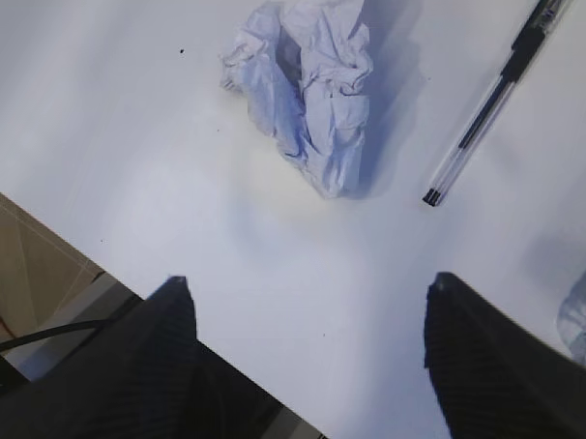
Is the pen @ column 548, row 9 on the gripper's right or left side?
right
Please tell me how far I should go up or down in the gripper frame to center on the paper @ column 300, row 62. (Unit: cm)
up by 2.5 centimetres
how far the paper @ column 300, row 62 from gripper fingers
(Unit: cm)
approximately 18.8 centimetres
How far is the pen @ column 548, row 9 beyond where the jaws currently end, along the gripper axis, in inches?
approximately 7.0 inches
